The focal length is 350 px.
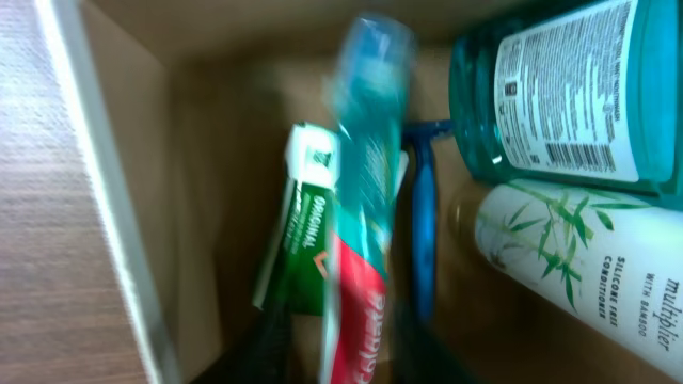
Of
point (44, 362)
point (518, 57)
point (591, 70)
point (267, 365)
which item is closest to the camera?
point (267, 365)

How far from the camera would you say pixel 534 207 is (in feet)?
0.50

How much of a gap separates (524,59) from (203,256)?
0.553ft

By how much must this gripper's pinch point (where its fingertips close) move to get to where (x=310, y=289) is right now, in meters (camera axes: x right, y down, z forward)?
(-0.014, 0.011, 0.064)

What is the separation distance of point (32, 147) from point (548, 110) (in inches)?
8.62

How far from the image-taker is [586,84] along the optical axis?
0.395 ft

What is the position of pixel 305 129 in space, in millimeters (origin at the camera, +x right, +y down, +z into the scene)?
(-16, -28, 154)

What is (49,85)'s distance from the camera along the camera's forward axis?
150 millimetres

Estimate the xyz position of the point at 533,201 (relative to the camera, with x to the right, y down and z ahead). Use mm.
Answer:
(86, 4, 155)

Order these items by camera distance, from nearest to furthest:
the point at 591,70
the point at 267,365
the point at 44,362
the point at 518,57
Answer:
the point at 267,365 < the point at 591,70 < the point at 518,57 < the point at 44,362

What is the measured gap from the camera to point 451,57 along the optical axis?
0.19m

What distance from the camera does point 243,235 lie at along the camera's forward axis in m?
0.18

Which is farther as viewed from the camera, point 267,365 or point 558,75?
point 558,75

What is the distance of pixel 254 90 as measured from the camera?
0.17m

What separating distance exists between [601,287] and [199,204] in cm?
17.2

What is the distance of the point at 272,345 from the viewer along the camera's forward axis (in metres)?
0.08

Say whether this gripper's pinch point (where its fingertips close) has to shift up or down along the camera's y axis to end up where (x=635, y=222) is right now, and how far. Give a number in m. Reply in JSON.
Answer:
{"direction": "up", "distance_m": 0.024}

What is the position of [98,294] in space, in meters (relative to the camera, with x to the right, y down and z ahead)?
(-0.119, 0.050, 0.168)

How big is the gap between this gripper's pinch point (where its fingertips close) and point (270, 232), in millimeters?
95

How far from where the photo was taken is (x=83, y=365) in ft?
0.56

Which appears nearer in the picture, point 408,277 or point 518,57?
point 518,57

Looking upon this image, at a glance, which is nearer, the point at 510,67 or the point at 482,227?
the point at 510,67

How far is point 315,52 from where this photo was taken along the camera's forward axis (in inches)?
6.64

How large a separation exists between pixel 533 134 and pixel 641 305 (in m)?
0.07

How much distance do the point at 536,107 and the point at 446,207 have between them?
3.24 inches

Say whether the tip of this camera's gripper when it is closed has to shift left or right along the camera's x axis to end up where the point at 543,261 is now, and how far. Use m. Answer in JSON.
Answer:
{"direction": "right", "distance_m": 0.085}

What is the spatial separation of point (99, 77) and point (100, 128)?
0.049 ft
